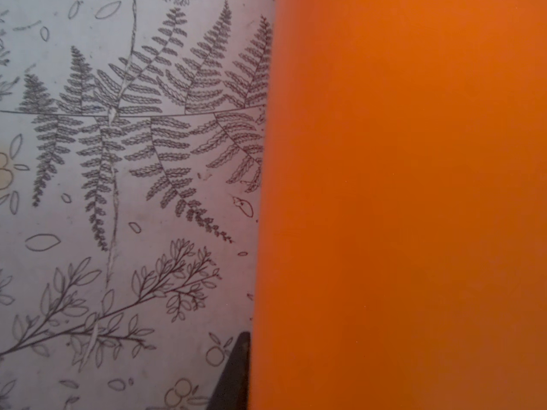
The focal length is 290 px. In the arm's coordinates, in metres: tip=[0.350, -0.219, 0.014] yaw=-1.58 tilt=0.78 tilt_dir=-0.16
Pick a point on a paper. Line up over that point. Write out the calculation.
Paper: pixel (73, 36)
Going straight down, the gripper lands at: (272, 350)
Gap right in the image ~ -0.082 m
Gap up in the image ~ 0.110 m
Image right, in the arm's axes = (cos(yaw), sin(yaw)) = (cos(-1.58), sin(-1.58)) = (-0.009, -1.000)
Image up, in the arm's axes = (-sin(yaw), cos(yaw)) = (1.000, -0.009)
Move = gap right * image right + gap up * image up = -0.082 * (-0.009, -1.000) + 0.110 * (1.000, -0.009) = (0.111, 0.081) m
Target = tip + move = (0.350, -0.219) + (0.111, 0.081) = (0.461, -0.138) m
Length of the move = sqrt(0.111**2 + 0.081**2) = 0.137 m
Lined up before the move (within 0.02 m)? 0.137 >= 0.02, so no
